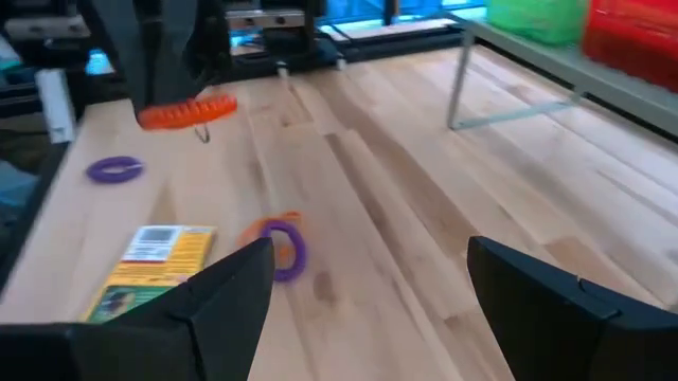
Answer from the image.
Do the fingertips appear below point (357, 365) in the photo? no
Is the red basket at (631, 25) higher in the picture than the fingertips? yes
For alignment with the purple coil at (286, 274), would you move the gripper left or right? left
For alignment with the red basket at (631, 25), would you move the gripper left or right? right
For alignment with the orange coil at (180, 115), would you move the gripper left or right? left
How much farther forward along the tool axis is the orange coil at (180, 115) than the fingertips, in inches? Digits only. 2.3
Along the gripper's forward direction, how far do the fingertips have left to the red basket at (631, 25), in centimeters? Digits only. 17.0
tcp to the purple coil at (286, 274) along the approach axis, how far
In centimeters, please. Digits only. 14.1
